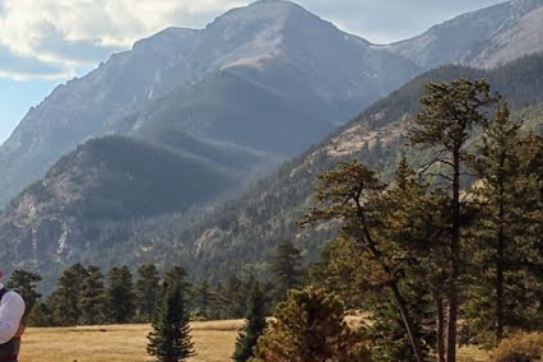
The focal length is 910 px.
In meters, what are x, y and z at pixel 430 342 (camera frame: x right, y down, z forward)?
(8.00, 8.13, 46.01)

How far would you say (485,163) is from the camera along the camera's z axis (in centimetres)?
4085

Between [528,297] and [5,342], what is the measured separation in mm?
38555

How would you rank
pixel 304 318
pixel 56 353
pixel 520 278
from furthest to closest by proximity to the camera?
pixel 56 353 > pixel 520 278 > pixel 304 318

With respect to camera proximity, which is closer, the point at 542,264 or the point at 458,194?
the point at 458,194

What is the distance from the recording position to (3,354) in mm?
9501

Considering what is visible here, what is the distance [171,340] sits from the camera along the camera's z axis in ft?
256

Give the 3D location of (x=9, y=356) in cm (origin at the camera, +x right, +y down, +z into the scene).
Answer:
(-276, 185, 954)

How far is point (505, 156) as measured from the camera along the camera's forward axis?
144 feet

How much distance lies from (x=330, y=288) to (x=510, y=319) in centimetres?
905

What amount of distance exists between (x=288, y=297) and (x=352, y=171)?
6.09m

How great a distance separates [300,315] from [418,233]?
27.0 feet

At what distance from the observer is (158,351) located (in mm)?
78004

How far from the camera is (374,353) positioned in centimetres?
4674

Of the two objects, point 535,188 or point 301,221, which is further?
point 535,188

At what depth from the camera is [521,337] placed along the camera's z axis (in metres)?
28.7

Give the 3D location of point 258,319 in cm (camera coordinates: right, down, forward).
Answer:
(-109, 1120, 7363)

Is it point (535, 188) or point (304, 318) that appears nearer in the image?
point (304, 318)

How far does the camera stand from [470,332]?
4732cm

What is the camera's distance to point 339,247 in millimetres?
39319

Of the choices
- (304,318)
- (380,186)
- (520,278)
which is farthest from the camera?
(520,278)

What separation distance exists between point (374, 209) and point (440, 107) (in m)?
4.95

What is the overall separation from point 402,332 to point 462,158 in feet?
41.0
